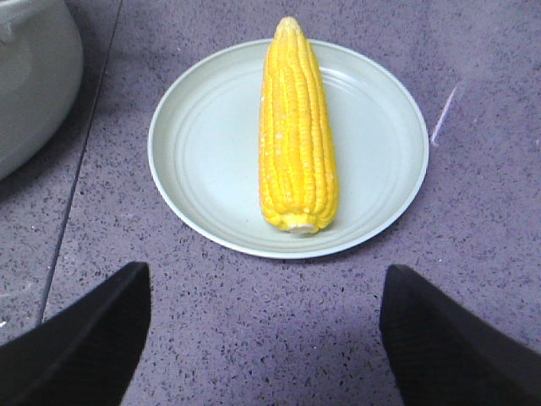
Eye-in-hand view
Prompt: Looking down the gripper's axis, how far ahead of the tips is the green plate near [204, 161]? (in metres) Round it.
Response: 0.19 m

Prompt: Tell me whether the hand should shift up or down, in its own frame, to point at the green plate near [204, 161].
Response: down

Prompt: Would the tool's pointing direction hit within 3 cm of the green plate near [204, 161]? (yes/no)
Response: no

